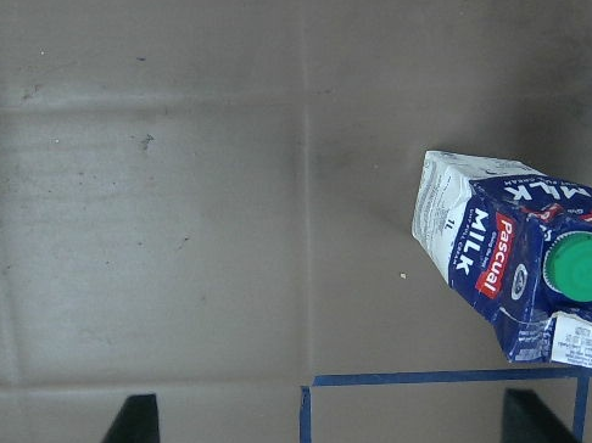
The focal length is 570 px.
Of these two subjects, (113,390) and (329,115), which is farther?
(113,390)

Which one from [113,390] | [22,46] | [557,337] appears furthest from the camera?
[113,390]

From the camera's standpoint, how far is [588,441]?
51.0 centimetres

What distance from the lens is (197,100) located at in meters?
0.427

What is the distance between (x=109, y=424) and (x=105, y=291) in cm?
12.2

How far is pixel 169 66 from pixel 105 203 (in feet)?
0.393

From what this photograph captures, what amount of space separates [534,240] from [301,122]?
21.4 cm

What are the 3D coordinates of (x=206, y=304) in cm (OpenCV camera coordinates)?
(-7.4, 6.9, 46.9)

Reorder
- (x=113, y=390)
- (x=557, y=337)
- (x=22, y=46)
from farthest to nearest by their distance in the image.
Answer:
(x=113, y=390), (x=22, y=46), (x=557, y=337)

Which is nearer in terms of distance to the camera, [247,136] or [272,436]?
[247,136]

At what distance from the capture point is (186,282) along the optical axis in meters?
0.463

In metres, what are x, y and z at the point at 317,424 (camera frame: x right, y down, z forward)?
(0.018, 0.176, 0.499)

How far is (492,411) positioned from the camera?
500 millimetres

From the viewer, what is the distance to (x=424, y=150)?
1.447 ft

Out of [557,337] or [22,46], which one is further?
[22,46]

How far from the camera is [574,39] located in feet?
1.387

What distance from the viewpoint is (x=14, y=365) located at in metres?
0.478

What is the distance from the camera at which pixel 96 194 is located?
44.3cm

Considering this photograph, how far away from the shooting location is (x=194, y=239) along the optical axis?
17.89 inches

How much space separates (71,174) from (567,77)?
15.28 inches

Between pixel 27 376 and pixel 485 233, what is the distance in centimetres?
39.2

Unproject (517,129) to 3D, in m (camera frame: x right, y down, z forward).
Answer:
(0.171, -0.071, 0.439)

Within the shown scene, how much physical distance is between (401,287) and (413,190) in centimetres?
8.2
